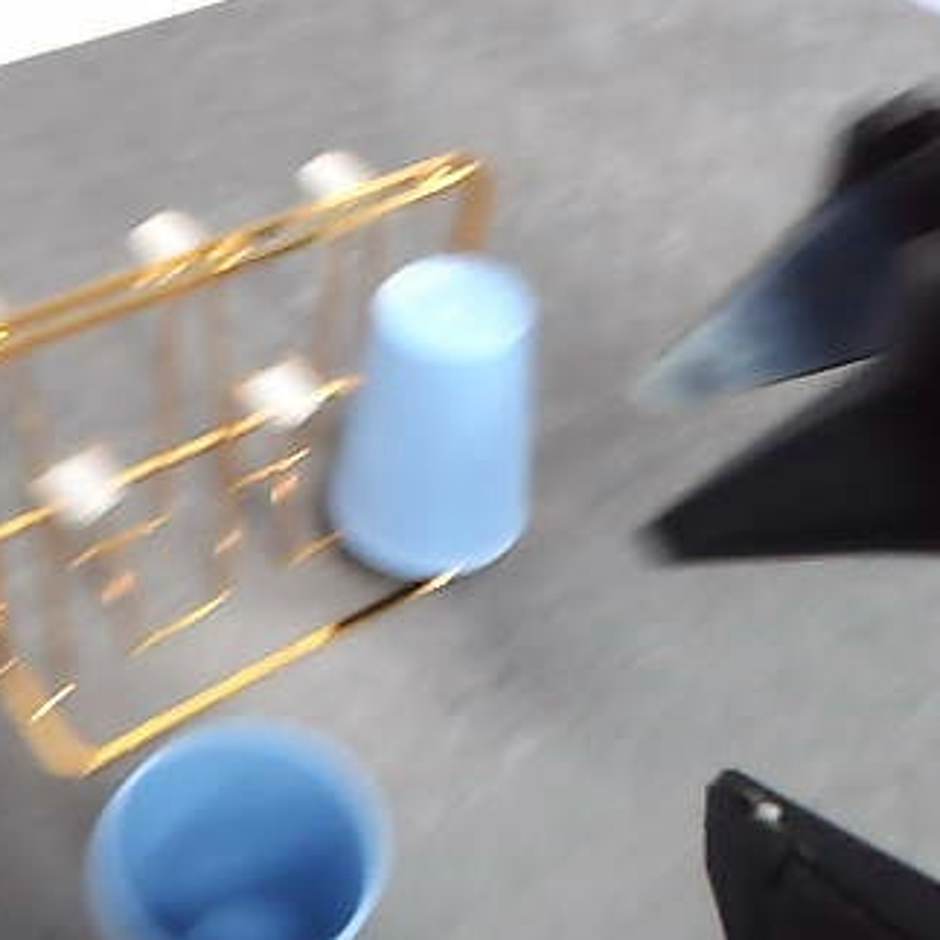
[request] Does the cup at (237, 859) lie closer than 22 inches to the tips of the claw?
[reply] Yes
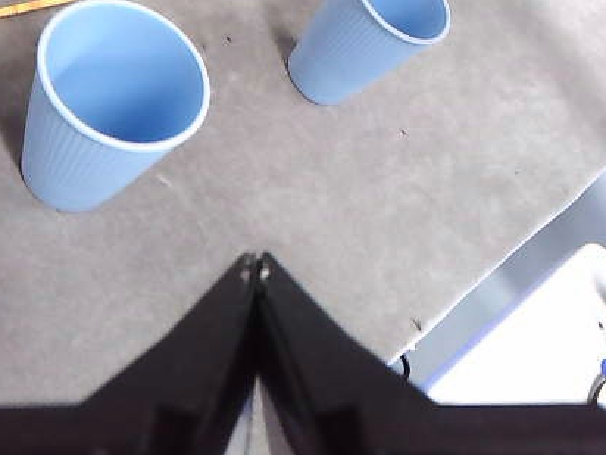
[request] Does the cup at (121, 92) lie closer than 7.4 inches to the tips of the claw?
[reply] No
